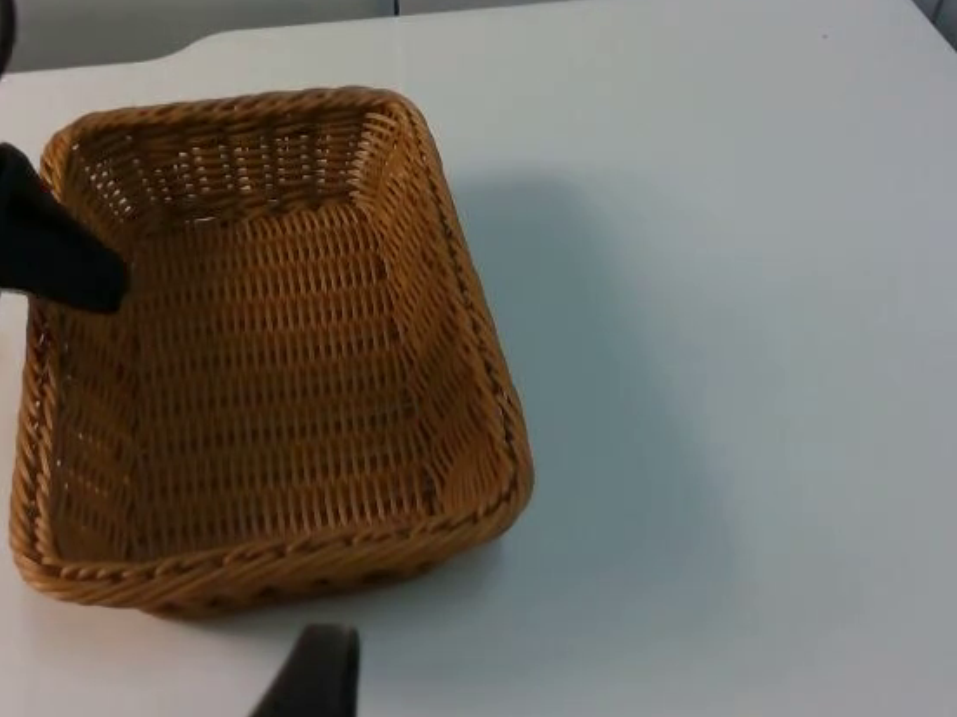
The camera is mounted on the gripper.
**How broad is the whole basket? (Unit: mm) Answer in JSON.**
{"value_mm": 199}

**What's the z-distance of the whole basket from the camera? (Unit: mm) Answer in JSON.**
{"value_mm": 531}

